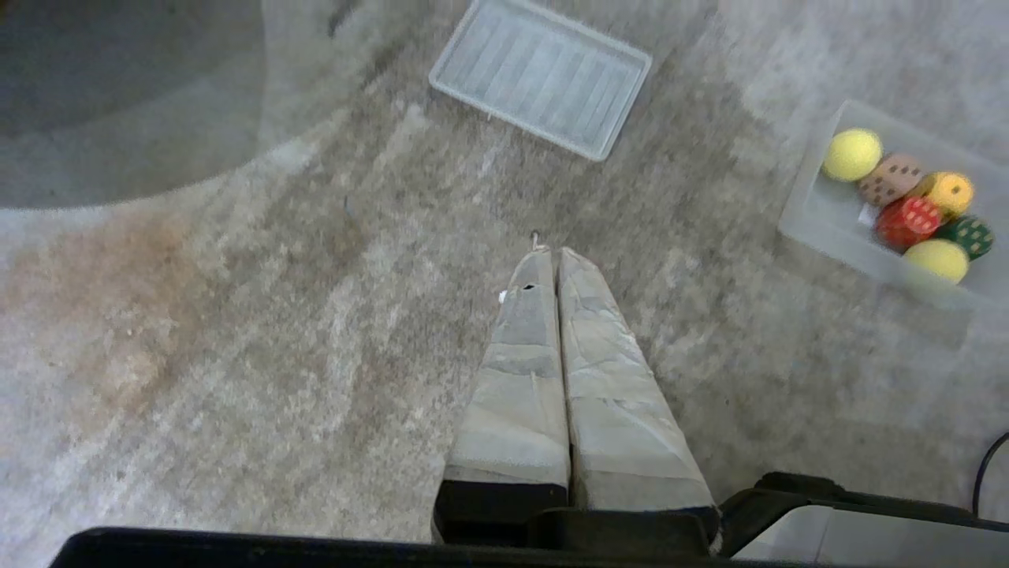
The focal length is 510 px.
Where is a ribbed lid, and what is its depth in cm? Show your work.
Position in the image: (543, 74)
Endpoints: (454, 32), (629, 111)
Span in the image = sqrt((629 - 454)^2 + (111 - 32)^2) = 192 px
Physical span: about 27.4 cm
Depth = focal length * physical span / span in the image = 510 * 27.4 / 192 = 72.8 cm
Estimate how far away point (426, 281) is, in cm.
65.6
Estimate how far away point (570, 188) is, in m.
0.689
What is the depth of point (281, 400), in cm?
62.0
